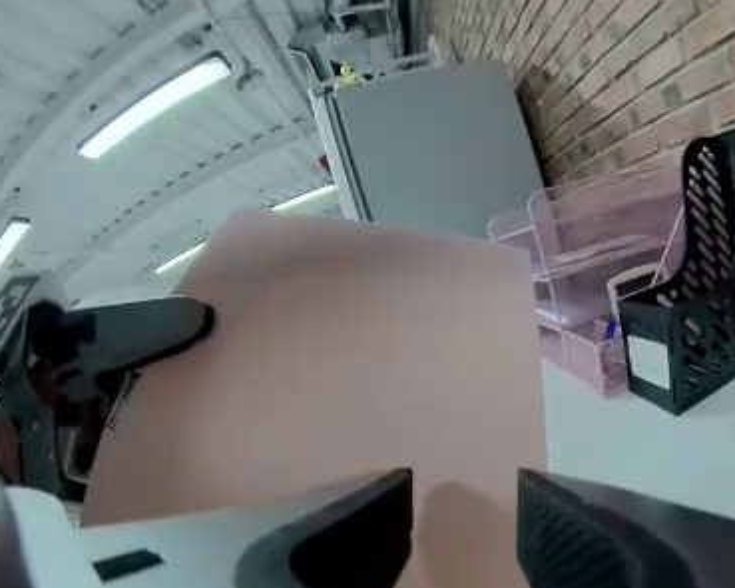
The camera sees the folder at column 347, row 359 at a depth of 160 mm.
The camera sees point column 349, row 112 at a depth of 772 mm.
The camera sees point column 542, row 317 at a depth of 447 mm.
The camera sees point column 303, row 284 at a depth of 188 mm.
